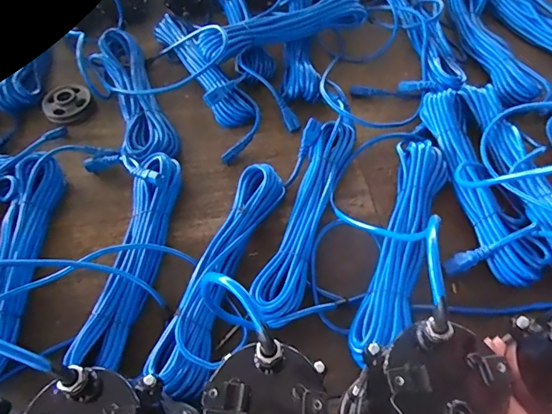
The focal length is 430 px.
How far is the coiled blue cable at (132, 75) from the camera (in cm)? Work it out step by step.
Endpoints: (115, 28), (171, 157)
Real size ≈ 26.1 cm
Size in the image = √((171 − 115)² + (157 − 28)²) = 141 px
Depth = focal length × real size / size in the image = 430 × 26.1 / 141 = 79.6 cm
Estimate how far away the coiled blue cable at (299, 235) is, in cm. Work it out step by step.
Endpoints: (338, 119), (267, 323)
Real size ≈ 31.9 cm
Size in the image = √((338 − 267)² + (323 − 119)²) = 216 px
Depth = focal length × real size / size in the image = 430 × 31.9 / 216 = 63.5 cm
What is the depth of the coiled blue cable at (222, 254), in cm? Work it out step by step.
Endpoints: (278, 175), (167, 394)
Real size ≈ 33.4 cm
Size in the image = √((278 − 167)² + (394 − 175)²) = 246 px
Depth = focal length × real size / size in the image = 430 × 33.4 / 246 = 58.4 cm
